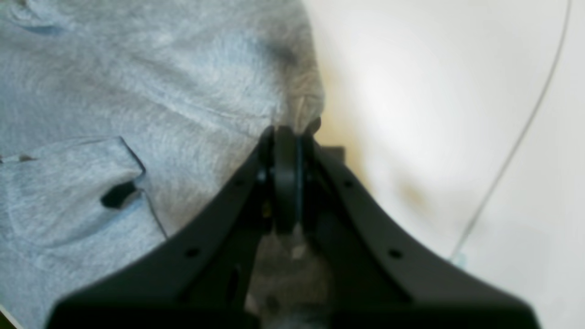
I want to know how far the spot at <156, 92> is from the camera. Around 14.3 centimeters
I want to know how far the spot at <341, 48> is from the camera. Around 13.0 centimeters
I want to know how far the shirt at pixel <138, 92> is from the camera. Around 14.5 centimeters
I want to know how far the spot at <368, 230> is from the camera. Around 6.4 centimeters
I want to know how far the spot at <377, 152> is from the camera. Around 13.7 centimeters
